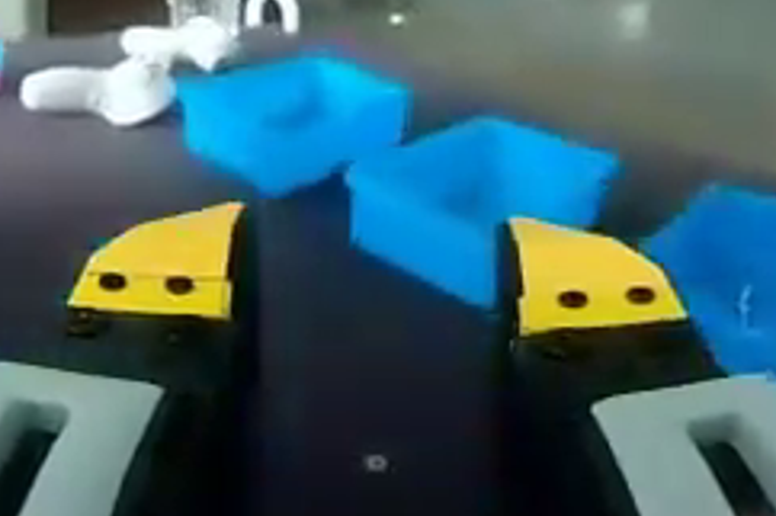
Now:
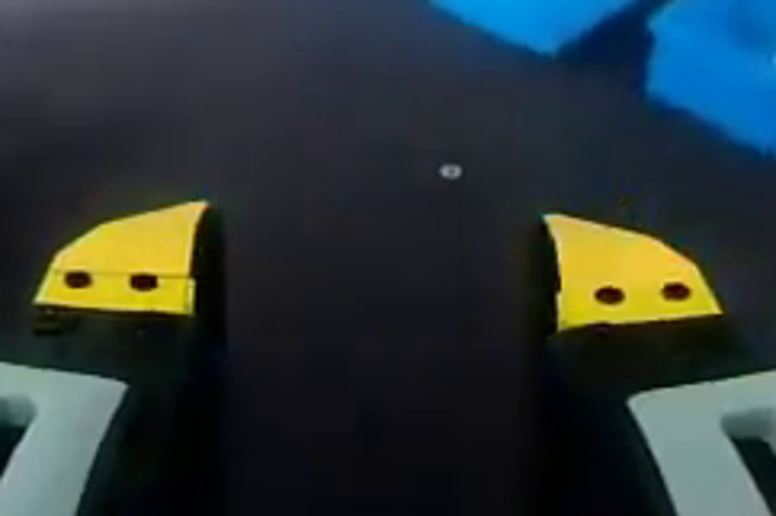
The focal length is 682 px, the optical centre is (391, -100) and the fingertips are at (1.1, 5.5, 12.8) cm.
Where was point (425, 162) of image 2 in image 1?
[350, 449]
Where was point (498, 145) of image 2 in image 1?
[429, 425]
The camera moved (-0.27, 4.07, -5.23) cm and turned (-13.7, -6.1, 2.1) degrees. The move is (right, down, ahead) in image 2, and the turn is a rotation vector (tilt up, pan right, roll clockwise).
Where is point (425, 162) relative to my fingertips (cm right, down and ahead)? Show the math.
In image 1: (350, 449)
Lens distortion: too large to triangulate
Depth ≈ 31.4 cm
Right of the camera ≈ 1.7 cm
Down from the camera ≈ 12.8 cm
Offset = (right, down, depth) - fingertips = (1.7, 12.8, 31.4) - (1.1, 5.5, 12.8) = (0.6, 7.3, 18.6) cm
Between the fingers? no
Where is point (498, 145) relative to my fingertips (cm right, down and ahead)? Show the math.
In image 1: (429, 425)
Lens distortion: too large to triangulate
Depth ≈ 32.8 cm
Right of the camera ≈ 5.4 cm
Down from the camera ≈ 12.5 cm
Offset = (right, down, depth) - fingertips = (5.4, 12.5, 32.8) - (1.1, 5.5, 12.8) = (4.3, 7.0, 20.0) cm
Between the fingers? no
